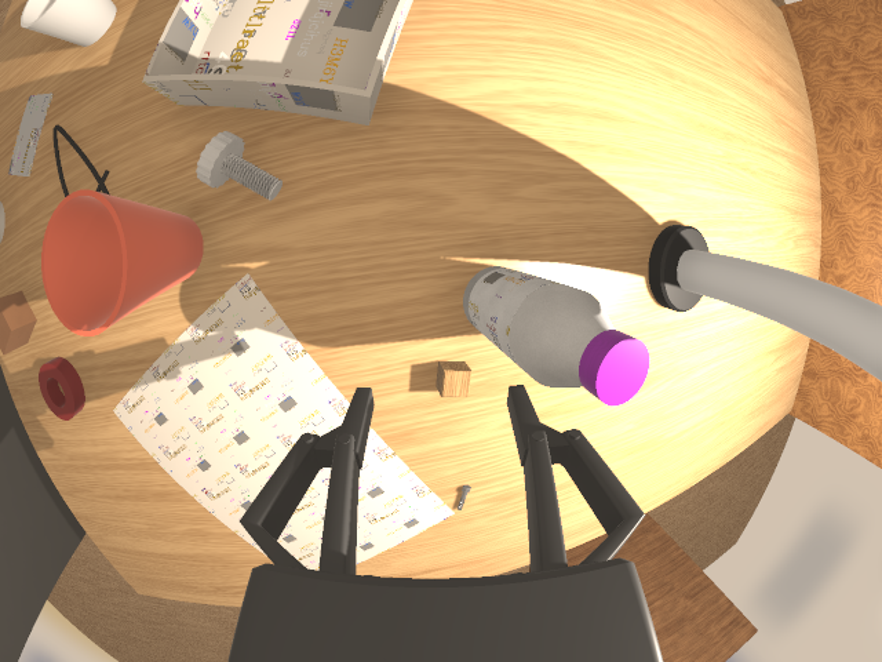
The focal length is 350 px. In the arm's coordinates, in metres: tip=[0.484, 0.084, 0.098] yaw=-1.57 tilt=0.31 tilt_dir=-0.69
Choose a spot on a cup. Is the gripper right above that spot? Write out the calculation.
Cup: pixel (98, 258)
Where the gripper would land: (409, 329)
Gap right in the picture ≈ -0.210 m
Gap up in the picture ≈ 0.080 m
Picture right, in the arm's axes = (cos(yaw), sin(yaw)) = (cos(-1.57), sin(-1.57)) = (0.001, -1.000)
Picture up, in the arm's axes = (-sin(yaw), cos(yaw)) = (1.000, 0.001)
Move = gap right × picture right + gap up × picture up = -0.210 × (0.001, -1.000) + 0.080 × (1.000, 0.001) = (0.080, 0.210) m
New position = tip + move = (0.484, 0.084) + (0.080, 0.210) = (0.564, 0.294) m
Distance to move = √(0.080² + 0.210²) = 0.225 m
Lined up (within 0.02 m)? 0.225 ≥ 0.02, so no
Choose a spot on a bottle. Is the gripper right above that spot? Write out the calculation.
Bottle: pixel (556, 334)
Where the gripper would land: (409, 329)
Gap right in the picture ≈ 0.051 m
Gap up in the picture ≈ 0.028 m
Picture right, in the arm's axes = (cos(yaw), sin(yaw)) = (cos(-1.57), sin(-1.57)) = (0.001, -1.000)
Picture up, in the arm's axes = (-sin(yaw), cos(yaw)) = (1.000, 0.001)
Move = gap right × picture right + gap up × picture up = 0.051 × (0.001, -1.000) + 0.028 × (1.000, 0.001) = (0.028, -0.051) m
New position = tip + move = (0.484, 0.084) + (0.028, -0.051) = (0.512, 0.033) m
Distance to move = √(0.028² + (-0.051)²) = 0.058 m
Lined up (within 0.02 m)? 0.058 ≥ 0.02, so no
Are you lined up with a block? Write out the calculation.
Block: pixel (454, 378)
Where the gripper would land: (409, 329)
Gap right in the picture ≈ 0.029 m
Gap up in the picture ≈ -0.034 m
Picture right, in the arm's axes = (cos(yaw), sin(yaw)) = (cos(-1.57), sin(-1.57)) = (0.001, -1.000)
Picture up, in the arm's axes = (-sin(yaw), cos(yaw)) = (1.000, 0.001)
Move = gap right × picture right + gap up × picture up = 0.029 × (0.001, -1.000) + (-0.034) × (1.000, 0.001) = (-0.034, -0.029) m
New position = tip + move = (0.484, 0.084) + (-0.034, -0.029) = (0.450, 0.055) m
Distance to move = √((-0.034)² + (-0.029)²) = 0.045 m
Lined up (within 0.02 m)? 0.045 ≥ 0.02, so no
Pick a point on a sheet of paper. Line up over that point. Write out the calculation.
Sheet of paper: pixel (252, 418)
Where the gripper would land: (409, 329)
Gap right in the picture ≈ -0.137 m
Gap up in the picture ≈ -0.067 m
Picture right, in the arm's axes = (cos(yaw), sin(yaw)) = (cos(-1.57), sin(-1.57)) = (0.001, -1.000)
Picture up, in the arm's axes = (-sin(yaw), cos(yaw)) = (1.000, 0.001)
Move = gap right × picture right + gap up × picture up = -0.137 × (0.001, -1.000) + (-0.067) × (1.000, 0.001) = (-0.067, 0.137) m
New position = tip + move = (0.484, 0.084) + (-0.067, 0.137) = (0.417, 0.221) m
Distance to move = √((-0.067)² + 0.137²) = 0.153 m
Lined up to begin with (within 0.02 m)? 0.153 ≥ 0.02, so no
